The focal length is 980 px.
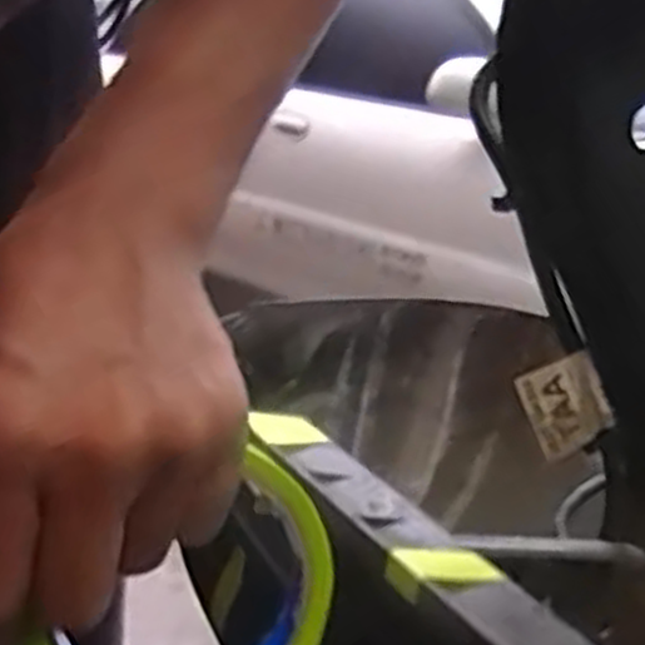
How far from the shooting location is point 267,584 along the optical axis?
0.490 metres

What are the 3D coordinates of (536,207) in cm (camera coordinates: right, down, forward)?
(9.2, -4.9, 41.6)

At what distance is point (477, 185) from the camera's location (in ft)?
8.107

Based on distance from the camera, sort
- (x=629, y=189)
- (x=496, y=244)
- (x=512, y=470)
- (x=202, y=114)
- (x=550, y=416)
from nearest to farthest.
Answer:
(x=202, y=114), (x=629, y=189), (x=550, y=416), (x=512, y=470), (x=496, y=244)

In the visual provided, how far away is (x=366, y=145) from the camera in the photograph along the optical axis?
258.4 centimetres

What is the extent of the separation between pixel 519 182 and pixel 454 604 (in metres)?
0.184

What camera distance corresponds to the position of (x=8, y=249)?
291 millimetres

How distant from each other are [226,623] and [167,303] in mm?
271

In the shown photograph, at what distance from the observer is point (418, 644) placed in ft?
1.160

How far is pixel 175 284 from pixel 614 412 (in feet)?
0.805

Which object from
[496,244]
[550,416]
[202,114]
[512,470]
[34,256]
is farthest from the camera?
[496,244]

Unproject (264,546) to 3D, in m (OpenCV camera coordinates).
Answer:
(-0.028, 0.108, 0.489)

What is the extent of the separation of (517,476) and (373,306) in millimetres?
139

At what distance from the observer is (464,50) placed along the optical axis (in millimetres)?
2289

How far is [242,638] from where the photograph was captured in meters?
0.511

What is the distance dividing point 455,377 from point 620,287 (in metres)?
0.224

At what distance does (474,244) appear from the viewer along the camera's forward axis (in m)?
2.478

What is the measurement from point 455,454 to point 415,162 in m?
1.976

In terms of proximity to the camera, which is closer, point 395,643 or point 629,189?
point 395,643

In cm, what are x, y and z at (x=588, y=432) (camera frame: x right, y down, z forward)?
(12.1, 5.0, 44.9)

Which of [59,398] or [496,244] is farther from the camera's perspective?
[496,244]

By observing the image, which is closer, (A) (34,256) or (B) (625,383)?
(A) (34,256)

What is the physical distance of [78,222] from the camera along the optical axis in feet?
0.975
